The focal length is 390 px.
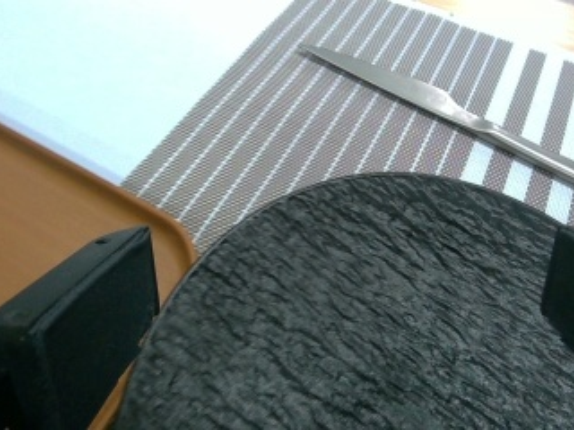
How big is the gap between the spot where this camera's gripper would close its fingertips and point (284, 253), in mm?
54

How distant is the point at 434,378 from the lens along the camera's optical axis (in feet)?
0.472

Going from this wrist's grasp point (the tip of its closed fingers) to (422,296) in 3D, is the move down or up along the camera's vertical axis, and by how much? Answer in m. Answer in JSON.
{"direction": "down", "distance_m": 0.027}

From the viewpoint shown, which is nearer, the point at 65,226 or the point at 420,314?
the point at 420,314

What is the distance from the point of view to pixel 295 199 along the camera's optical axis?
170mm

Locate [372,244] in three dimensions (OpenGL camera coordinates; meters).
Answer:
(0.037, -0.013, -0.166)

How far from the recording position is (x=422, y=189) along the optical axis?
6.80 inches

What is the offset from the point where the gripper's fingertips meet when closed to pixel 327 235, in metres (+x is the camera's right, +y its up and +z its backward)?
(0.001, -0.002, -0.055)

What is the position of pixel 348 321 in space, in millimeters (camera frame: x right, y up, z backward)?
(25, -42, -153)

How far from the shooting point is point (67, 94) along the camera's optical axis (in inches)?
9.21

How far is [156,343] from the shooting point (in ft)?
0.467

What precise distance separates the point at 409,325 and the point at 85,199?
0.159 meters

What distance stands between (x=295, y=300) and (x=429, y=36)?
0.686 feet

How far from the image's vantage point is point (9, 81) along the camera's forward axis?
0.783 ft

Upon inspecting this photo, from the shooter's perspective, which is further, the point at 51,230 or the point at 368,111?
the point at 368,111

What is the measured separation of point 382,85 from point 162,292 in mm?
169

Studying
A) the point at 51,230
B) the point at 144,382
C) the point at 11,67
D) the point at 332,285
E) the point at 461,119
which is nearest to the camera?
the point at 144,382

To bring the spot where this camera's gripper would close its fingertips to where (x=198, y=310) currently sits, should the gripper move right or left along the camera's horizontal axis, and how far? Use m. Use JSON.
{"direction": "left", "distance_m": 0.049}

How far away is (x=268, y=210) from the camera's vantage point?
167mm

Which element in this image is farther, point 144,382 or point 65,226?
point 65,226

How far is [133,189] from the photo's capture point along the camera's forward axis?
7.89 inches

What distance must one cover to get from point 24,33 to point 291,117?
18.6 centimetres

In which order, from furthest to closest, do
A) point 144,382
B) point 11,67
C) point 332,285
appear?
point 11,67, point 332,285, point 144,382

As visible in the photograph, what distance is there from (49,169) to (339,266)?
5.98 inches

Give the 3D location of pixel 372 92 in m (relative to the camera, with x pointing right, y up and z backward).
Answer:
(0.052, 0.074, -0.232)

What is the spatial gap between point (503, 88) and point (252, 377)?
0.722ft

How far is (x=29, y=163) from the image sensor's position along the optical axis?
20.4cm
